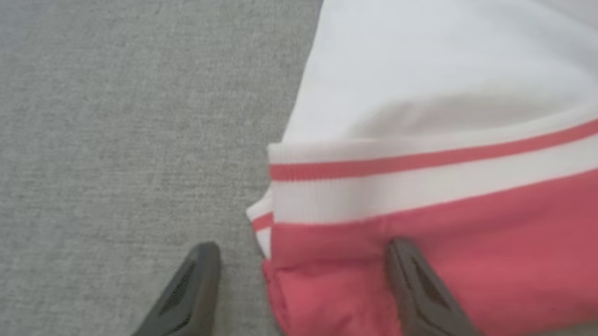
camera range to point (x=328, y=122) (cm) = 11.4
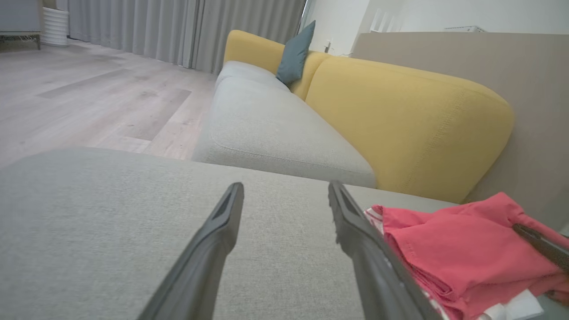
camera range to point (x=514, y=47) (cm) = 68.6
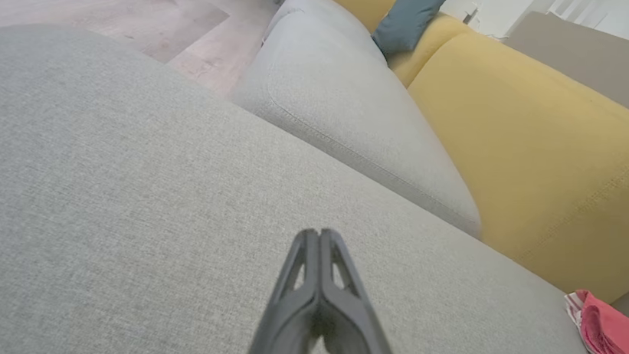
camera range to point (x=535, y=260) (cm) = 73.1
